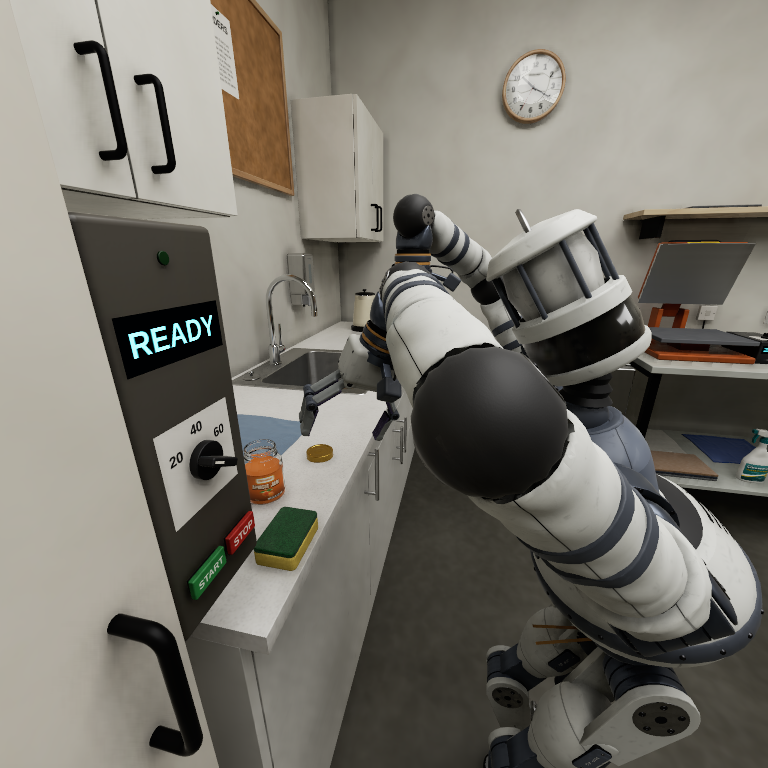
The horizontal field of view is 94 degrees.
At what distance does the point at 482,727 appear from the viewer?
1075mm

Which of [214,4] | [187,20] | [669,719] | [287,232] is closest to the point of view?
[669,719]

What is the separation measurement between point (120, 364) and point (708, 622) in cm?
48.5

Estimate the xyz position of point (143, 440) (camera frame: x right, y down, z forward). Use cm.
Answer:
(-16.9, 4.0, 25.1)

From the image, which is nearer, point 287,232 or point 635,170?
point 287,232

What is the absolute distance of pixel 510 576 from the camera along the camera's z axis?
158.0cm

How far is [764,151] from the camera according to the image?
5.745ft

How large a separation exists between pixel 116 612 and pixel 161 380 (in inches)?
6.10

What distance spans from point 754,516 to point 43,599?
9.415ft

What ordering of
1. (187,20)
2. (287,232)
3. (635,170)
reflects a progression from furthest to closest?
(635,170) → (287,232) → (187,20)

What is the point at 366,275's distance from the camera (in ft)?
7.74

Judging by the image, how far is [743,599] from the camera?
1.432 feet

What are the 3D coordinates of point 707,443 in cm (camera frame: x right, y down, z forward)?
(188.4, 34.7, 208.0)

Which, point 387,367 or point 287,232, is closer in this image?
point 387,367

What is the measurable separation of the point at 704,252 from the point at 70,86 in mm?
2271

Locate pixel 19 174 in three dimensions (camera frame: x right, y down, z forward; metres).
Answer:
(-0.171, -0.098, 0.167)

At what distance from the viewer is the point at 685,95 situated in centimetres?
174.4

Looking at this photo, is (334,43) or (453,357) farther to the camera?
(334,43)

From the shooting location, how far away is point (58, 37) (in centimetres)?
44.1

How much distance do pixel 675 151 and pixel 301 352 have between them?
2.15m

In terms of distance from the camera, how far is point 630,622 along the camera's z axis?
0.943 feet

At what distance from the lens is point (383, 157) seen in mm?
2109

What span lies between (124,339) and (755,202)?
108.44 inches
